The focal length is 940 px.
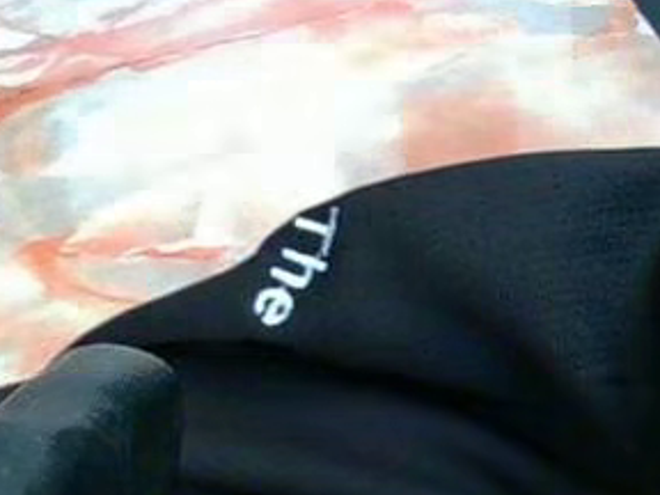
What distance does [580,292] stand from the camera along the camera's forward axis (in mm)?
130

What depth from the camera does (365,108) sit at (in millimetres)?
324

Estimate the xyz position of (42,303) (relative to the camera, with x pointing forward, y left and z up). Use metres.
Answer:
(0.259, 0.078, -0.016)

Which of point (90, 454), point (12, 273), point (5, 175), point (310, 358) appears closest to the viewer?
point (90, 454)

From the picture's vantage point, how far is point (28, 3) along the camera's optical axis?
448 mm

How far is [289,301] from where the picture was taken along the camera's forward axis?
160 millimetres

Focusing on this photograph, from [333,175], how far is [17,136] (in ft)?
0.41

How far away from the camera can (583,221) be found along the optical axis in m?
0.13

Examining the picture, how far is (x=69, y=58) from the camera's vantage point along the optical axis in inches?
15.42

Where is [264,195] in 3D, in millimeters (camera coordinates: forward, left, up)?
(287, 19, 15)

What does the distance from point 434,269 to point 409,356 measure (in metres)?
0.01

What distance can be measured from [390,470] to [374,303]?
0.090ft

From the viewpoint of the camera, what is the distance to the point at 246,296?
0.16 meters

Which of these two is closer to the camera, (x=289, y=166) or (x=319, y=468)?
(x=319, y=468)

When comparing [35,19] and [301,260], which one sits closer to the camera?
[301,260]

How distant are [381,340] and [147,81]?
242mm

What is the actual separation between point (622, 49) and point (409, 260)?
0.734 ft

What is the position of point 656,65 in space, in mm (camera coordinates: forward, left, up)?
(326, -116, 64)

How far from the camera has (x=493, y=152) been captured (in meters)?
0.29

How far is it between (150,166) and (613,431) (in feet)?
0.71

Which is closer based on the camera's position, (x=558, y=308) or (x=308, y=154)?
(x=558, y=308)

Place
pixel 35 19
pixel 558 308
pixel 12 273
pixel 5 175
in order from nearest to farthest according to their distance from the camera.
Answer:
pixel 558 308
pixel 12 273
pixel 5 175
pixel 35 19

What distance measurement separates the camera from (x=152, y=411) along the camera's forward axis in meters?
0.09
